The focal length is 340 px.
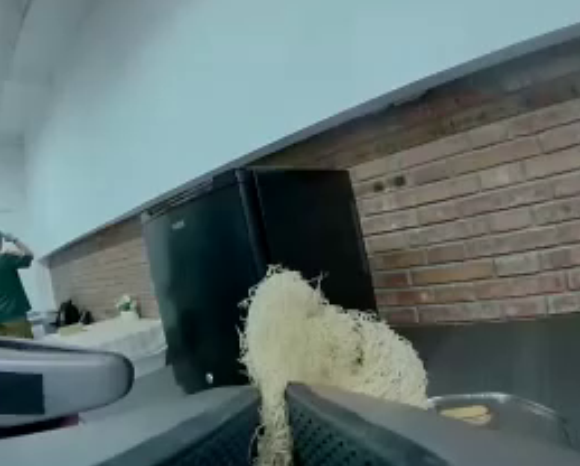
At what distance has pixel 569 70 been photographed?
2.150ft

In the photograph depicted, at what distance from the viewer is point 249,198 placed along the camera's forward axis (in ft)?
1.917

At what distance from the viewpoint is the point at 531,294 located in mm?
784

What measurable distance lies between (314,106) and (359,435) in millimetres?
1016

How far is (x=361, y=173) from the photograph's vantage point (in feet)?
3.499

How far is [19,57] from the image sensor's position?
2.296 metres

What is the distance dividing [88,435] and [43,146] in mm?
3952

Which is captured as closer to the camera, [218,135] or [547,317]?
[547,317]

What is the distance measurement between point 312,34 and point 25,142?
434.2 cm

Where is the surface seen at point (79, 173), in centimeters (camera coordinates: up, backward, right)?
(44.0, -227.9, -159.9)

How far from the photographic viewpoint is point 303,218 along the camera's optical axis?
68.4cm

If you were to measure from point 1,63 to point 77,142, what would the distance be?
1.330m

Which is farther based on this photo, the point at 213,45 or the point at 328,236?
the point at 213,45

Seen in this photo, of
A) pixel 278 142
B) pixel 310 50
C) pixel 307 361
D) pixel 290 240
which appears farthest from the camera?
pixel 278 142

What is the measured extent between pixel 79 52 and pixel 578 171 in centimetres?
313.8

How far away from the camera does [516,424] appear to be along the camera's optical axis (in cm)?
41.6

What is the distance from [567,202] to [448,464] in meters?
0.943

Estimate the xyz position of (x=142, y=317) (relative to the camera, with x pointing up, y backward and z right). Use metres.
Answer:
(-0.567, -2.105, -0.980)

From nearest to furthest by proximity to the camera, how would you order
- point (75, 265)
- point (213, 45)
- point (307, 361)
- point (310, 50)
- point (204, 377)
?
point (307, 361), point (204, 377), point (310, 50), point (213, 45), point (75, 265)

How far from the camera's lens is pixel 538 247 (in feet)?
2.514

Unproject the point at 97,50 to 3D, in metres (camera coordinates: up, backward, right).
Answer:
(1.281, -1.988, -1.361)

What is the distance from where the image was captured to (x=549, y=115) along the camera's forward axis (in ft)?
2.323
